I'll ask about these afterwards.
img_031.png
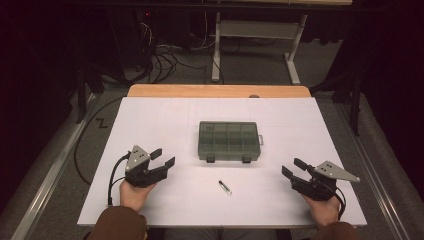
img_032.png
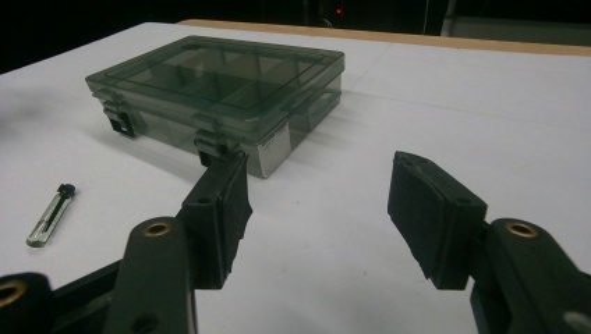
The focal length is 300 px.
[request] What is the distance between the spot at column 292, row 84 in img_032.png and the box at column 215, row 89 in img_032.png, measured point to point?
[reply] 0.090 meters
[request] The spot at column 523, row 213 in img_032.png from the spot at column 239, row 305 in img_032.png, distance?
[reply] 0.168 meters
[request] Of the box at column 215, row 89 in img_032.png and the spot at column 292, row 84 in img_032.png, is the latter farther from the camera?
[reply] nope
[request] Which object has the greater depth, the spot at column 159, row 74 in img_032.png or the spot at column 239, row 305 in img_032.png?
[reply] the spot at column 159, row 74 in img_032.png
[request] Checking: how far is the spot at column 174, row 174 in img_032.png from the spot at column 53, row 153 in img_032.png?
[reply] 0.131 meters
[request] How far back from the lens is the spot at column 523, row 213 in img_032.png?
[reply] 0.176 meters
